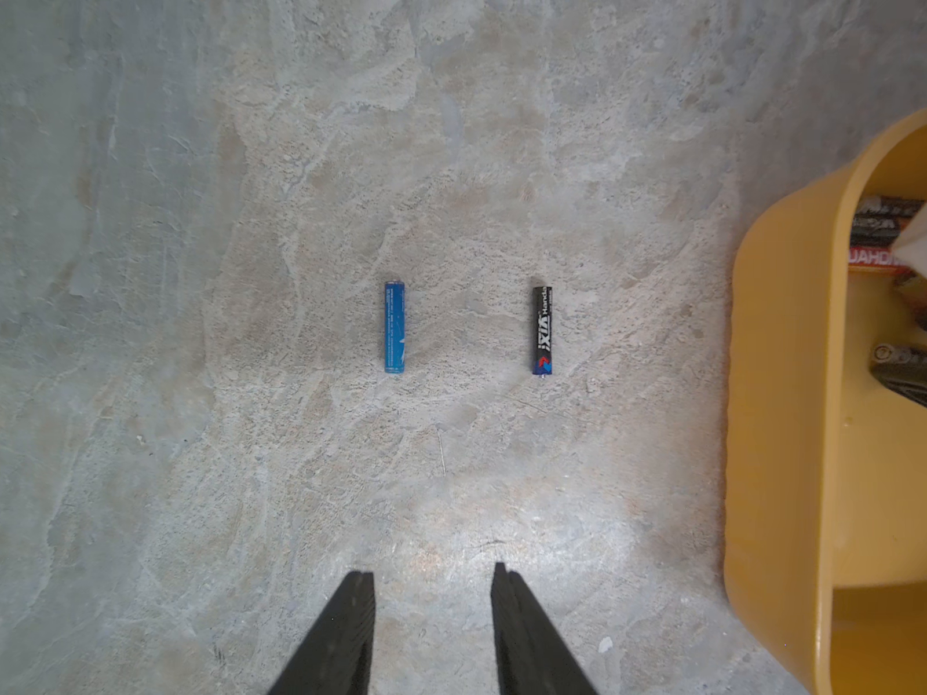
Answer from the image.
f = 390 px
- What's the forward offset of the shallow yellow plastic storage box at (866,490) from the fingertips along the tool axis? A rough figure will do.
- 9 centimetres.
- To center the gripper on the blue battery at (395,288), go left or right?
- The blue battery? left.
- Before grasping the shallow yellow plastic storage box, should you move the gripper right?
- yep
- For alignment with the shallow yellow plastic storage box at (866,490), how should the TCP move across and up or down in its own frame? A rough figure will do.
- It's 23 centimetres right and 7 centimetres down in the gripper's frame.
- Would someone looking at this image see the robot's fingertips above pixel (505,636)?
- Yep.
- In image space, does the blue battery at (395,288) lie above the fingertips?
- Yep.
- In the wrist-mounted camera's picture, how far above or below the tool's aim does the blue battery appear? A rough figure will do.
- Roughly 3 centimetres up.
